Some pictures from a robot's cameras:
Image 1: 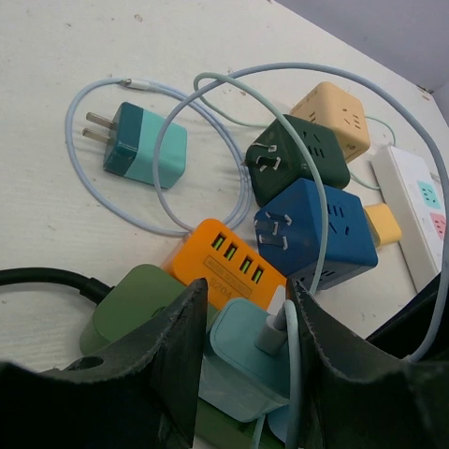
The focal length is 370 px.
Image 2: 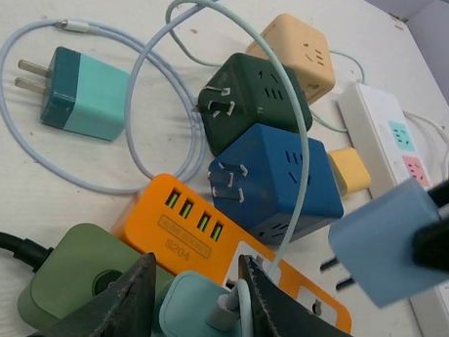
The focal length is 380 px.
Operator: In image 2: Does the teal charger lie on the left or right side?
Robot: Left.
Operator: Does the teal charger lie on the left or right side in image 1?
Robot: Left.
